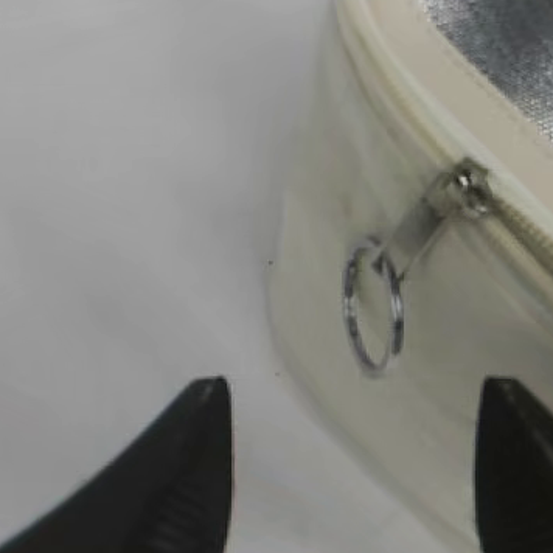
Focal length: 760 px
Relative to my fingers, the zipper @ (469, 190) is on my right.
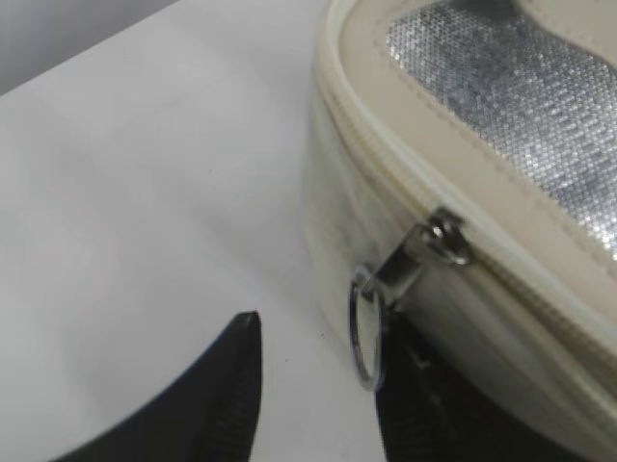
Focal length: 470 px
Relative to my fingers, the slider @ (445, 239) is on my right.
